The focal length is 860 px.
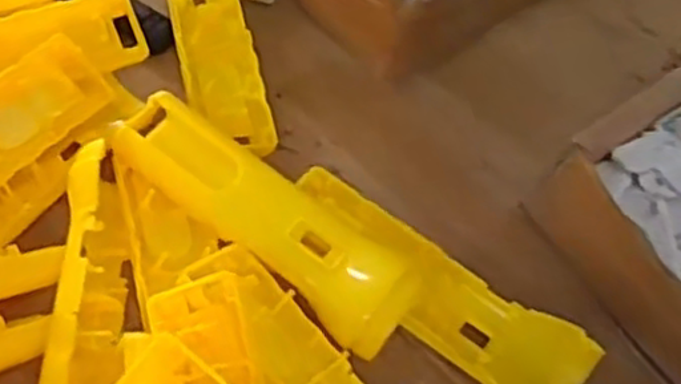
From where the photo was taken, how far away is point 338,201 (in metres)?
0.430

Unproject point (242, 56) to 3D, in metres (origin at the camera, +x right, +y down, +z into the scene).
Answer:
(-0.055, -0.076, 0.476)

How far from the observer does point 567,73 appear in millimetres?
514

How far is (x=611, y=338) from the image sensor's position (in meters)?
0.433

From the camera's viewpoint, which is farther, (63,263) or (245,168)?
(245,168)

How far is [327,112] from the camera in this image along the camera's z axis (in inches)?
18.86

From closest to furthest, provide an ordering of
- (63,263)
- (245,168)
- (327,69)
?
1. (63,263)
2. (245,168)
3. (327,69)

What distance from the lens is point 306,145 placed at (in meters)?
0.470

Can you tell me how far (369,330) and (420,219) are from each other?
0.085 m

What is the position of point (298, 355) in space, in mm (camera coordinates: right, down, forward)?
(-19, 71, 382)

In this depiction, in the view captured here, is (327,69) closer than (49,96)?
No

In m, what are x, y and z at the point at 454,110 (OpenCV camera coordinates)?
(0.064, -0.046, 0.491)

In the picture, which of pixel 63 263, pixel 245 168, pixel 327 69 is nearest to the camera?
pixel 63 263

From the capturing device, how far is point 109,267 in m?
0.410

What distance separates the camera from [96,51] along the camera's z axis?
1.450ft

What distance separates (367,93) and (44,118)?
0.176 meters

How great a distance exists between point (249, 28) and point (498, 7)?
140 mm

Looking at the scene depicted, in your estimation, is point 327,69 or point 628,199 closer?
point 628,199

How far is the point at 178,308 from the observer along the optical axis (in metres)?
0.369

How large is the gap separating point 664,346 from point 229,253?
203mm

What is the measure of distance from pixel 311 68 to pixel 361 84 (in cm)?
3.0

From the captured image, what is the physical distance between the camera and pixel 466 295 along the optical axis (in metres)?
0.419

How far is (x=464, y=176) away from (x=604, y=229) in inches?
3.55
